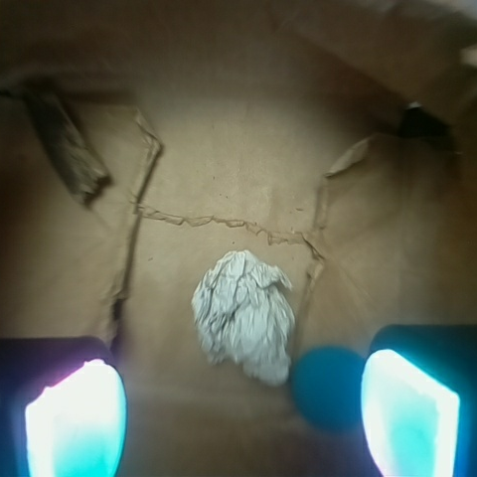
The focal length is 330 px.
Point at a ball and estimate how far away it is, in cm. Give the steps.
Position in the image: (326, 377)
Endpoints: (323, 430), (329, 346)
Size in pixels = √((329 − 323)² + (430 − 346)²) = 84 px
Actual size ≈ 3.8 cm
Distance = focal length × actual size ÷ size in pixels = 330 × 3.8 ÷ 84 = 14.9 cm
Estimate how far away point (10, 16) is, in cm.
12.8
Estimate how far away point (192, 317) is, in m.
0.18
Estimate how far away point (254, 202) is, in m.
0.19
